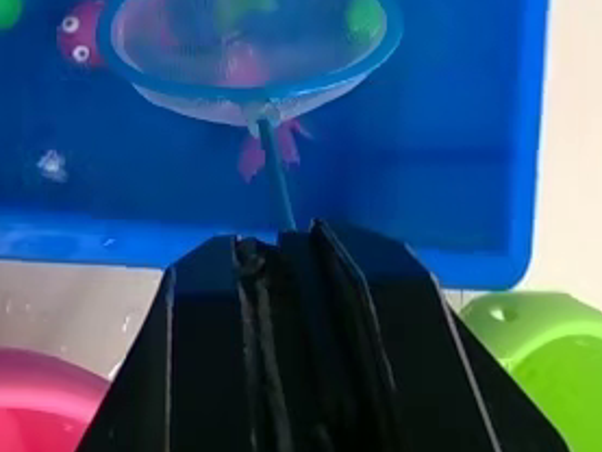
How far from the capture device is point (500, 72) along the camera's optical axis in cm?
24.3

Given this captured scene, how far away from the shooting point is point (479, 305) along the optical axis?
238 mm

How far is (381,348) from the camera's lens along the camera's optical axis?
2.71 inches

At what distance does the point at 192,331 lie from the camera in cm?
7.0

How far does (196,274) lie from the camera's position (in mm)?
77

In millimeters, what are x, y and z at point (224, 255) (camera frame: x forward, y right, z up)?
(81, -7, -3)

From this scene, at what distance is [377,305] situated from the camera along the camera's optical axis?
0.239 ft

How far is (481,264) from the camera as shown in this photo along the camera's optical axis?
0.779 feet

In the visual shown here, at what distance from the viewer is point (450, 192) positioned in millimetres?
254

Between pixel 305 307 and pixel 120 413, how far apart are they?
0.021 metres

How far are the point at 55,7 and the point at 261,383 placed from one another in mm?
170

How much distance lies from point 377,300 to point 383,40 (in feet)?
0.432

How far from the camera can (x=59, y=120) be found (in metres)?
0.217

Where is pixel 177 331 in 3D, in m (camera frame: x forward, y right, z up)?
(0.070, -0.010, -0.009)

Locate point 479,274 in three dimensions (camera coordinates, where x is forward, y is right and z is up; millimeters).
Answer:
(237, 48, -13)
